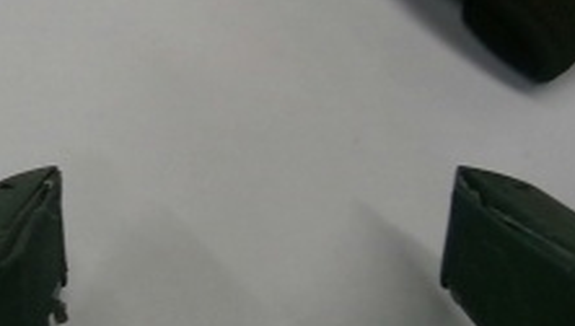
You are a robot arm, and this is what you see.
Is point (560, 288) nearer to the point the photo was taken from than point (154, 270)?
Yes
I'd like the distance from the camera to point (185, 179). I need it in cm. Leave out the unit.
12.3
How far are point (221, 89) and point (117, 60) from each other, in cm? Leave out the unit.
2.8
Is the distance from the camera to point (135, 223) smaller than the distance from the camera to point (68, 50)?
Yes
